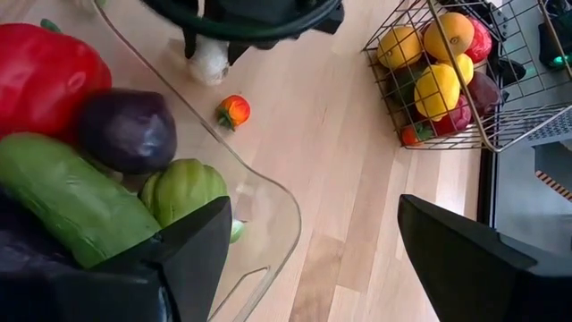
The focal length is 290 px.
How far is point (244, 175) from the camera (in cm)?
31.0
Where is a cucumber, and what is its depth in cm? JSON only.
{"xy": [68, 199], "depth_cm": 17.2}
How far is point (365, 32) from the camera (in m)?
0.440
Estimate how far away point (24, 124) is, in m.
0.186
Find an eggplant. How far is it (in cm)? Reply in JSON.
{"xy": [127, 130], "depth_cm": 19.0}
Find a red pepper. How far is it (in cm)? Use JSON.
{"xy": [45, 76], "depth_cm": 18.9}
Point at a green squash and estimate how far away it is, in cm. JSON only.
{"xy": [182, 190], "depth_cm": 22.3}
